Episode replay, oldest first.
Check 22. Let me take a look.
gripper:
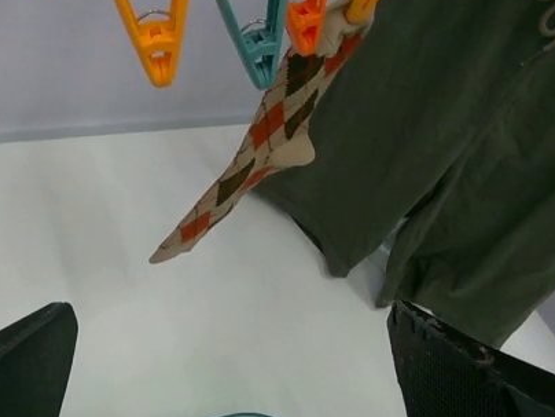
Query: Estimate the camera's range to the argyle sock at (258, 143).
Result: Approximately 432 millimetres.
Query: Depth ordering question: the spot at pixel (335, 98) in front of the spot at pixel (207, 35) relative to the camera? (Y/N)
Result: Y
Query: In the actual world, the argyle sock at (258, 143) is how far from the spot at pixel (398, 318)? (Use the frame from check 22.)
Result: approx 303 millimetres
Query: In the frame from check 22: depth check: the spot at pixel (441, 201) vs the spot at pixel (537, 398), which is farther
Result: My answer is the spot at pixel (441, 201).
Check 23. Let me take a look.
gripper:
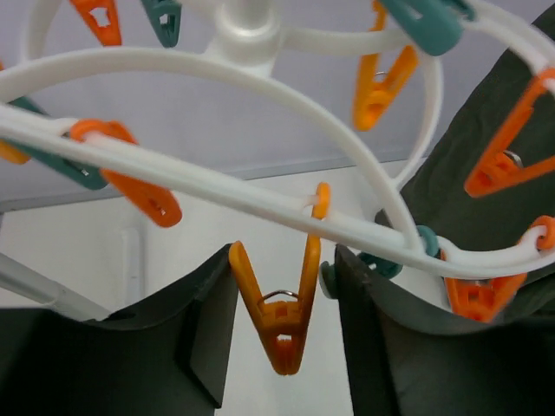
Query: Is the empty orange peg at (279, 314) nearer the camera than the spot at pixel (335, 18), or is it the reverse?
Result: The empty orange peg at (279, 314) is the nearer one.
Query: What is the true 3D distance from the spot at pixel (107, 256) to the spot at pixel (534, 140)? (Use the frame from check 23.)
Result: Approximately 645 millimetres.
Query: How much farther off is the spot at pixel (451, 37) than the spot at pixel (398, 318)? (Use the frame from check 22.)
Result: 408 millimetres behind.
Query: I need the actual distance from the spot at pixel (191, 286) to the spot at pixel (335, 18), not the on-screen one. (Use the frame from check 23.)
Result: They're about 466 millimetres apart.
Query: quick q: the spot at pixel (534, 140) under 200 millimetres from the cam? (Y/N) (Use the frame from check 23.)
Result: N
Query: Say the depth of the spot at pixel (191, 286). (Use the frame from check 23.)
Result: Looks like 97 millimetres.
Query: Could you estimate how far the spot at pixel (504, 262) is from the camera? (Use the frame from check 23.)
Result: Looks like 121 millimetres.
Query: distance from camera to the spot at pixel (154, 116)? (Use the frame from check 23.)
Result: 548 millimetres.
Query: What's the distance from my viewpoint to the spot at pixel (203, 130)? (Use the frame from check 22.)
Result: About 864 millimetres from the camera.
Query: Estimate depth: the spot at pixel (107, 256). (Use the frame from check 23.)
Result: Estimated at 606 millimetres.
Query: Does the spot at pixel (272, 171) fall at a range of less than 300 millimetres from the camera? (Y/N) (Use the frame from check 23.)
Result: N
